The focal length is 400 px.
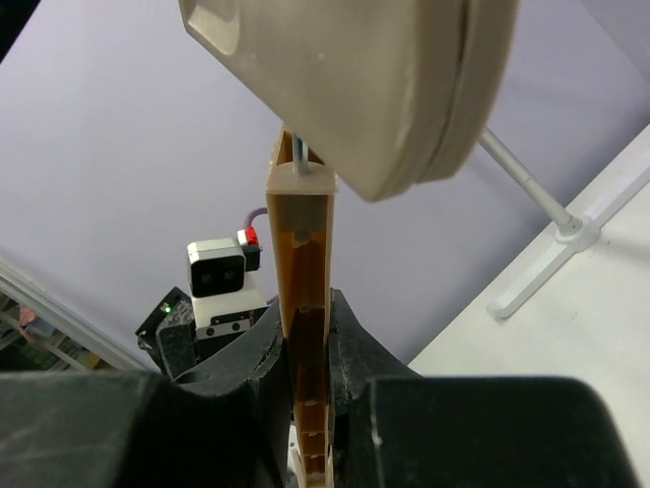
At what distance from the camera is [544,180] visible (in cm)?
74.9

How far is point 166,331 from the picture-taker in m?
0.28

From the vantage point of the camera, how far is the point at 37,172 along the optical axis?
0.73 meters

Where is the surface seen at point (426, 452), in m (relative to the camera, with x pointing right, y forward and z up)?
(0.008, 0.030, -0.016)

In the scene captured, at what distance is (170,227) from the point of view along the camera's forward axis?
2.478 ft

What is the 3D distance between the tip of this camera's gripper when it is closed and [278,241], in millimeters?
59

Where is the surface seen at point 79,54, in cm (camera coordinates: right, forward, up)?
(-42.4, 68.1, 33.0)

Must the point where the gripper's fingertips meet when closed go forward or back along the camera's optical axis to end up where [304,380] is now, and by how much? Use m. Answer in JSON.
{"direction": "back", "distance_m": 0.034}

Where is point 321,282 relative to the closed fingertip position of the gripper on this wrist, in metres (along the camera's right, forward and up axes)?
(0.004, -0.048, 0.010)

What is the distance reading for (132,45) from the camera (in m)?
0.68

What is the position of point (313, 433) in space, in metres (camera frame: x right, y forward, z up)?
(-0.004, 0.120, -0.056)

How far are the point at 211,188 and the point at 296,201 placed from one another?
68.8 centimetres

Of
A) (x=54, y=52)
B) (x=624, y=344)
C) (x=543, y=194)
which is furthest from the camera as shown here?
(x=54, y=52)

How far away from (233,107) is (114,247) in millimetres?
351

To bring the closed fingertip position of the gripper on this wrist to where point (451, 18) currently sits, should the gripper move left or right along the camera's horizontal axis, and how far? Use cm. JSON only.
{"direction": "right", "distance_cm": 2.3}

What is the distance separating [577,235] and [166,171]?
2.293 ft

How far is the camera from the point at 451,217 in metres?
0.76

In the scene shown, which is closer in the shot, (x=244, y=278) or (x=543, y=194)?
(x=244, y=278)

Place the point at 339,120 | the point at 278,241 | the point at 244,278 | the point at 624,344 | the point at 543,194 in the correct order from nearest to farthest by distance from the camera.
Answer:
the point at 339,120 < the point at 278,241 < the point at 244,278 < the point at 624,344 < the point at 543,194

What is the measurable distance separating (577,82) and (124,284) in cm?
92.2

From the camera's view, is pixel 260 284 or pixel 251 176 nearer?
pixel 251 176

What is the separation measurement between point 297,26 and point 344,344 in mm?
66

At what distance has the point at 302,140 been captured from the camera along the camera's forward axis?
0.09 meters

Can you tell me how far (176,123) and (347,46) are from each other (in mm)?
725

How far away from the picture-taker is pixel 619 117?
0.72 m

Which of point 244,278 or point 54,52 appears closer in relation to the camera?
point 244,278

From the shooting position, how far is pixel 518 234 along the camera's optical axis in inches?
30.44
